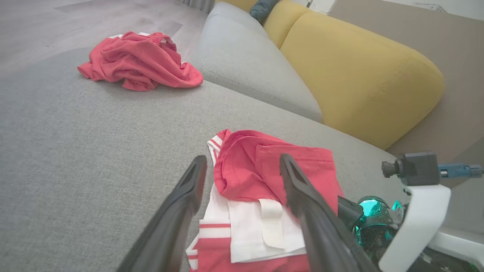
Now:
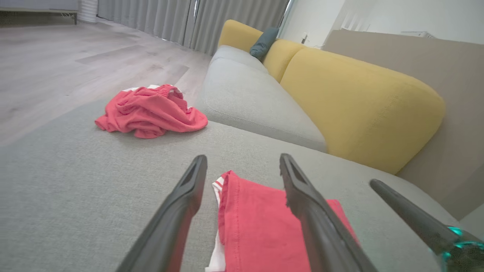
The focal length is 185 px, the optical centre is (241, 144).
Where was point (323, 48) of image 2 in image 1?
[329, 14]
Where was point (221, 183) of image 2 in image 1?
[217, 143]
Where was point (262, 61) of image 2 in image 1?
[263, 24]
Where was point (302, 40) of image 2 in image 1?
[308, 4]
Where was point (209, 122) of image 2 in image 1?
[204, 81]
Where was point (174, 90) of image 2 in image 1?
[166, 39]
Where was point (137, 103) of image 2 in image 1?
[124, 49]
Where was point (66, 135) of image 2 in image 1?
[45, 80]
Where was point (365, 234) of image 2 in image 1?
[354, 199]
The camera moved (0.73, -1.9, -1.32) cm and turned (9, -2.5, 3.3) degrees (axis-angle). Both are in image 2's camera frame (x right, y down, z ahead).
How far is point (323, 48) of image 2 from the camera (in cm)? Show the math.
Match in image 1: (329, 14)
Lens distortion: small
Without the rotation = (329, 14) rotated by (-9, 2.5, -3.3) degrees = (324, 47)
Disparity in x = 324 - 323 = 1 px, too small to triangulate
Depth ≈ 172.4 cm
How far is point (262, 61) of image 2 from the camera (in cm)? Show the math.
Match in image 1: (263, 24)
Lens distortion: small
Without the rotation = (263, 24) rotated by (-9, 2.5, -3.3) degrees = (263, 60)
Disparity in x = 263 - 262 = 1 px, too small to triangulate
Depth ≈ 236.5 cm
